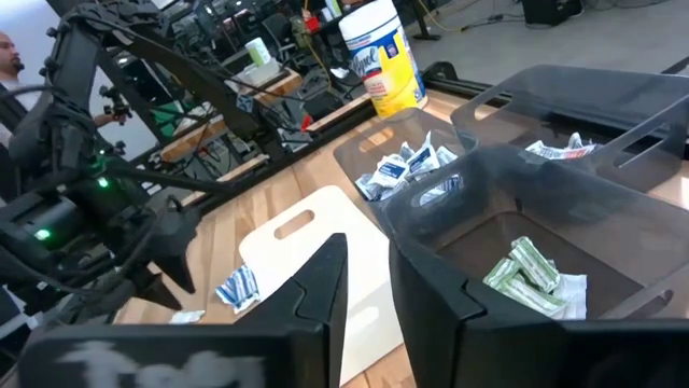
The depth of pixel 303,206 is 17 inches.
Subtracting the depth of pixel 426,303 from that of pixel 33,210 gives 11 inches.
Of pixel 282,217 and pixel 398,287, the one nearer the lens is pixel 398,287.
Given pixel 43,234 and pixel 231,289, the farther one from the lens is pixel 231,289.
